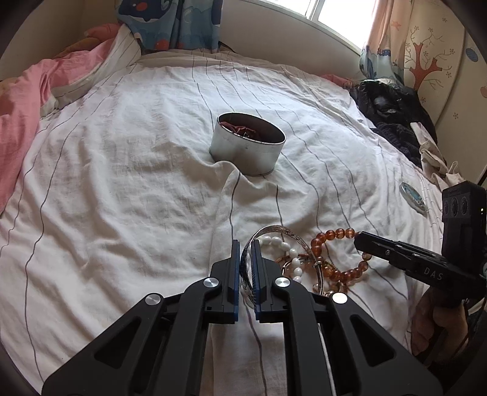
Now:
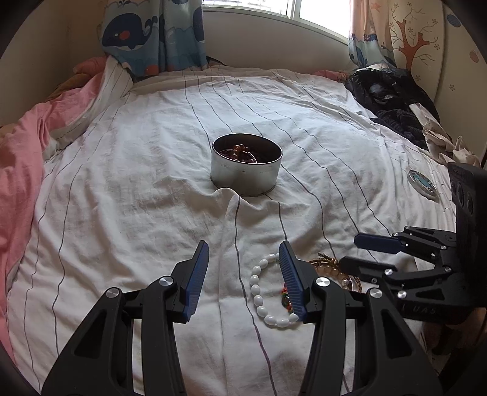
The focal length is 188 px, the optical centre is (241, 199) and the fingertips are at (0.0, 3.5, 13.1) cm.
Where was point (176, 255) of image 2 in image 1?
[167, 222]
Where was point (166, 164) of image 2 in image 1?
[167, 130]
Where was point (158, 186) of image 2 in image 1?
[156, 151]
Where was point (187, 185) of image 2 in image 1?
[187, 153]
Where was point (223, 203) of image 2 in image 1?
[222, 176]
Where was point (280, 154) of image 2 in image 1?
[284, 139]
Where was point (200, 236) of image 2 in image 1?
[195, 206]
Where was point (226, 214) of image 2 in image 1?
[224, 187]
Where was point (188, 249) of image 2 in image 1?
[181, 217]
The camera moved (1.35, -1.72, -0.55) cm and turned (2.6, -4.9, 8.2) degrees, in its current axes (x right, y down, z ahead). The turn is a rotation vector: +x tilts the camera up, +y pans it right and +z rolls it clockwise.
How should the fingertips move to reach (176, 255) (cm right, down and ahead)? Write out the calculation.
In image 1: (167, 222)
Lens distortion: too large to triangulate
Estimated depth ≈ 16.0 cm
Right of the camera ≈ -6.0 cm
Down from the camera ≈ 5.2 cm
Offset = (right, down, depth) − fingertips = (-6.0, 5.2, 16.0) − (0.0, 3.5, 13.1) = (-6.0, 1.7, 2.9) cm
Is that point where the fingertips would close? no
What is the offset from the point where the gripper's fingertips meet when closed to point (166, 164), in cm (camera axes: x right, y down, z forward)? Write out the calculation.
In image 1: (167, 130)
Lens distortion: too large to triangulate
Estimated depth ≈ 23.3 cm
Right of the camera ≈ -10.0 cm
Down from the camera ≈ -4.7 cm
Offset = (right, down, depth) − fingertips = (-10.0, -4.7, 23.3) − (0.0, 3.5, 13.1) = (-10.0, -8.2, 10.2) cm
Is that point where the fingertips would close? no
